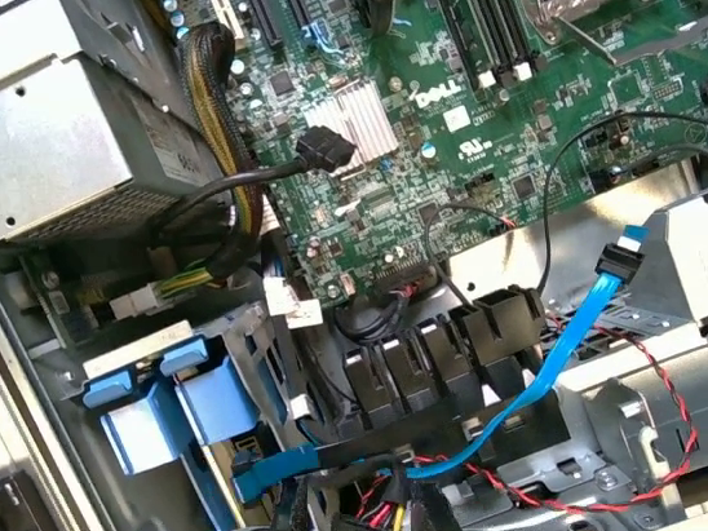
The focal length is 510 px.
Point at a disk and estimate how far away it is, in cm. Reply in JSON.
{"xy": [168, 406], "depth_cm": 20.0}
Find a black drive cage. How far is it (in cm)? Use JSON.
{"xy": [447, 362], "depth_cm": 24.7}
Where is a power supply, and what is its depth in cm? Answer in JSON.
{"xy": [48, 115], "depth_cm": 16.9}
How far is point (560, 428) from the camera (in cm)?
24.1
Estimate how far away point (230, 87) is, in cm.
30.6
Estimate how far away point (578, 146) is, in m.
0.303
